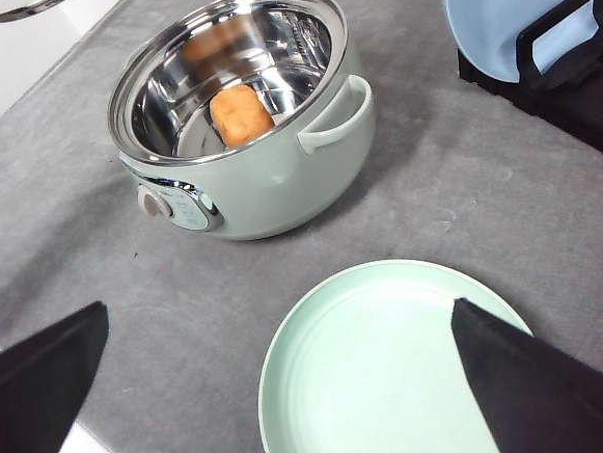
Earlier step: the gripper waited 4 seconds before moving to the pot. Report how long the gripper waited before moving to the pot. The gripper waited 4 seconds.
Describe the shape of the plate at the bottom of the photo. The plate is round.
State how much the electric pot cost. Can't tell its price from the photo.
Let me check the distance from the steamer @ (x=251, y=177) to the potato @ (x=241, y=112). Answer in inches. 3.7 inches.
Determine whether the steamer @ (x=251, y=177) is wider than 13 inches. No.
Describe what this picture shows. A pale green electric pot with an orange-brown lump of food inside stands on a grey surface near a light green plate, with dark gripper fingers at the edges and a blue object at the top right.
